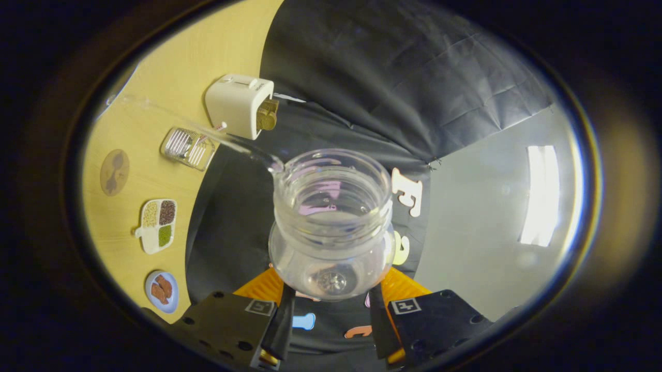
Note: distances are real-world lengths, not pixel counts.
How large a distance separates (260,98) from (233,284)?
759 millimetres

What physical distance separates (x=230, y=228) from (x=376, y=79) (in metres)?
0.99

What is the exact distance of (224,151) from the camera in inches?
24.92

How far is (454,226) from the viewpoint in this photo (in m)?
1.07

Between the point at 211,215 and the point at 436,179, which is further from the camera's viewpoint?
the point at 436,179

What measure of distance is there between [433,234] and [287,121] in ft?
4.57

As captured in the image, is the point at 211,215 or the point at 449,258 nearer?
the point at 211,215

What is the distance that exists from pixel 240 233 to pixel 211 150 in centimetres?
42.6

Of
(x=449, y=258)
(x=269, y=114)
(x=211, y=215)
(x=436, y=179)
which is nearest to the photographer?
(x=269, y=114)

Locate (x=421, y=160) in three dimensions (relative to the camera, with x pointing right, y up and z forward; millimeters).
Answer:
(684, 287, 1180)

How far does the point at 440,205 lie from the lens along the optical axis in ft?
3.94

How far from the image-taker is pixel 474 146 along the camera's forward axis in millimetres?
1050

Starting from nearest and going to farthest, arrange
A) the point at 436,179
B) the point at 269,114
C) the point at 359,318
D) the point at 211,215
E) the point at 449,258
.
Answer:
the point at 269,114, the point at 211,215, the point at 359,318, the point at 449,258, the point at 436,179

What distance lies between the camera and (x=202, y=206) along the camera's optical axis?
547mm

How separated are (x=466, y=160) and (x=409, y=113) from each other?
2.597 feet

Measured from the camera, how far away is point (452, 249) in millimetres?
1020

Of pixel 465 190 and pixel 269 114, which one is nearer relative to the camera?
pixel 269 114

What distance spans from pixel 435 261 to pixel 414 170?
2.804 feet

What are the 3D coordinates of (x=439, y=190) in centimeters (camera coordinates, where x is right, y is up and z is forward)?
(89.2, 1.6, 123.6)

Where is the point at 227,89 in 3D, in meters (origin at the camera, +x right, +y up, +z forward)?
(-0.253, 0.283, 0.268)

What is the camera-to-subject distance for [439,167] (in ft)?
4.19

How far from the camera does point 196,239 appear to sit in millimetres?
500

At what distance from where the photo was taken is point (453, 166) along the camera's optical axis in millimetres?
1180
